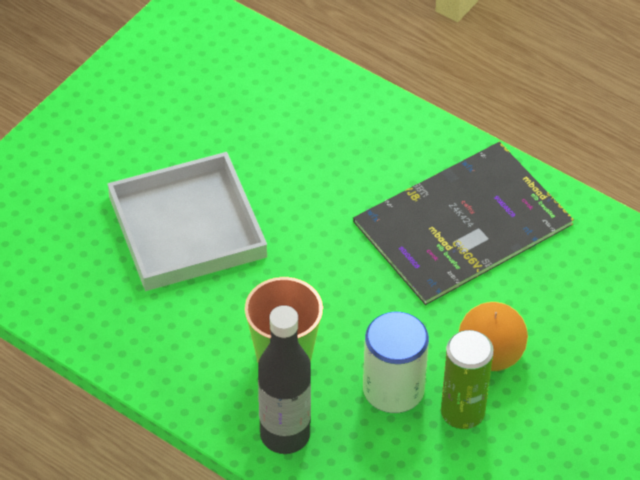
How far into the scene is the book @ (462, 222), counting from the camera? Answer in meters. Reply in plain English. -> From the lens, the book @ (462, 222) is about 2.57 m away.
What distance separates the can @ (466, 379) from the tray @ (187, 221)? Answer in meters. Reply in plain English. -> The vector from the can @ (466, 379) to the tray @ (187, 221) has a length of 0.47 m.
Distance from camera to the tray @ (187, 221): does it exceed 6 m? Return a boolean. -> false
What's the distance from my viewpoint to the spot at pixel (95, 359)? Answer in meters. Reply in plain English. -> The distance between the camera and the spot at pixel (95, 359) comes out to 2.44 m.
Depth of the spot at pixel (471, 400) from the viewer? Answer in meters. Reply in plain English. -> The photo places the spot at pixel (471, 400) at a depth of 2.33 m.
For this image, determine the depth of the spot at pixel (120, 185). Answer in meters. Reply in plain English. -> The distance between the lens and the spot at pixel (120, 185) is 2.58 m.
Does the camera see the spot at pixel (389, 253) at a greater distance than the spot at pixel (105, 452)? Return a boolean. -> false
